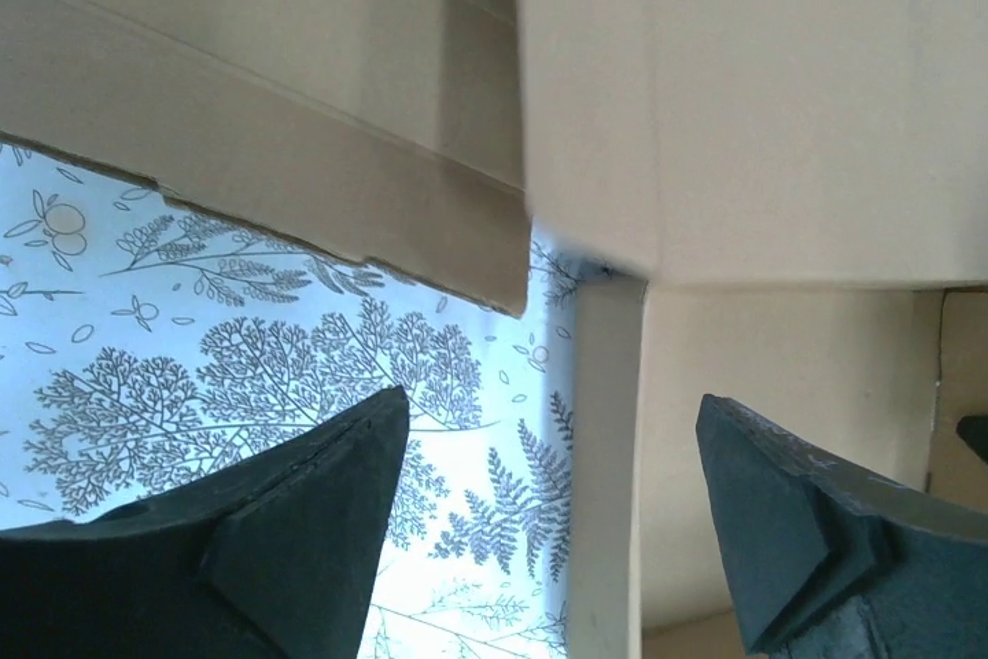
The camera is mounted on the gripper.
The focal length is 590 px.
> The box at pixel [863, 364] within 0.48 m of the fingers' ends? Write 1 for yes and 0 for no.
1
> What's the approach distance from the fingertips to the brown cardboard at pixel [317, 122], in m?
0.106
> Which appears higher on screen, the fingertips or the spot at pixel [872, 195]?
the spot at pixel [872, 195]
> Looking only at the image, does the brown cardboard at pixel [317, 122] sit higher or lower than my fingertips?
higher
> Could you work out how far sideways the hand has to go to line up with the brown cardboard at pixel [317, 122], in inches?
left: 3.3
